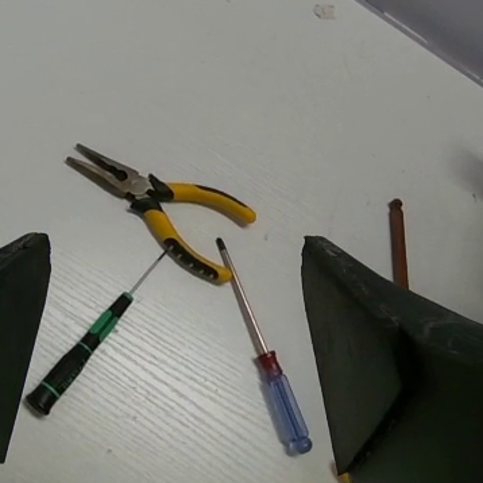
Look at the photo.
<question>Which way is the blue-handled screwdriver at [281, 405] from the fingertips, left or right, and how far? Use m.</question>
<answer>right 0.070</answer>
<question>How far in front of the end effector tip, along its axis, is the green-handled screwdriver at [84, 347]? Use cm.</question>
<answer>6.3</answer>
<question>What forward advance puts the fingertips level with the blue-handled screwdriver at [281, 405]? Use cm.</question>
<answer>4.0</answer>
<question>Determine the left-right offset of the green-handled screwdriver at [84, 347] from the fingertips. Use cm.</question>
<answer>left 6.9</answer>
